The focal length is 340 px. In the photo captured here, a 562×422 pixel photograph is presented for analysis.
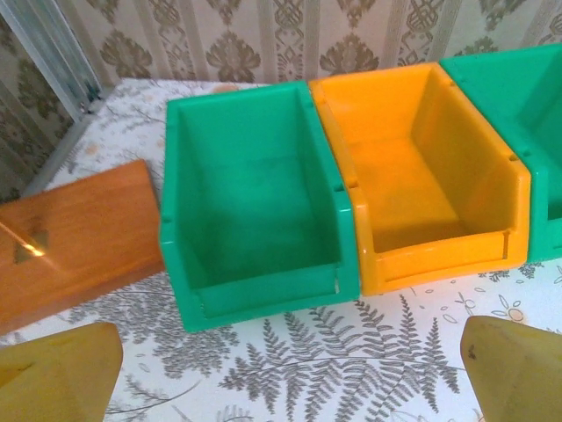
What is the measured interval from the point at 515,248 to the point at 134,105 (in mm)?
419

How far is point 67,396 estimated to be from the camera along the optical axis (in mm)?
74

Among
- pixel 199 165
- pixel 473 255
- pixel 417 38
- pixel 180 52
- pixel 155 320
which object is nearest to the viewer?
pixel 473 255

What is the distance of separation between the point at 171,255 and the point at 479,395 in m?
0.173

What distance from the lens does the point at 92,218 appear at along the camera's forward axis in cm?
29.6

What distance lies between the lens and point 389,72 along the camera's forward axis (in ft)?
0.979

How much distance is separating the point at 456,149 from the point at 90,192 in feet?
1.064

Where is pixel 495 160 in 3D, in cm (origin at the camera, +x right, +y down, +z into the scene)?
(15.0, -3.6, 24.0)

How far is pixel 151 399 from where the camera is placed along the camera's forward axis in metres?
0.228

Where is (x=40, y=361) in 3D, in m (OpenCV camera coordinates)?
(-0.051, 0.031, 0.070)

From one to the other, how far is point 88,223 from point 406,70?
0.307 m

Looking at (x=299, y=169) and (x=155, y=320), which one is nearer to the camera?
(x=155, y=320)

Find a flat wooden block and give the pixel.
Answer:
[70, 237]

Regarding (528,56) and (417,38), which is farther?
(417,38)

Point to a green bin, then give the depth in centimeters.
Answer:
(255, 202), 31.8 centimeters

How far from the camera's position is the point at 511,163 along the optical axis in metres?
0.228

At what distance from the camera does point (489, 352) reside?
0.269 feet

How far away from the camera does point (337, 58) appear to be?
0.403 meters

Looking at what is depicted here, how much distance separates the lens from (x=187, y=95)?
423mm

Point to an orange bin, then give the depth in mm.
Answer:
(422, 167), 331 mm
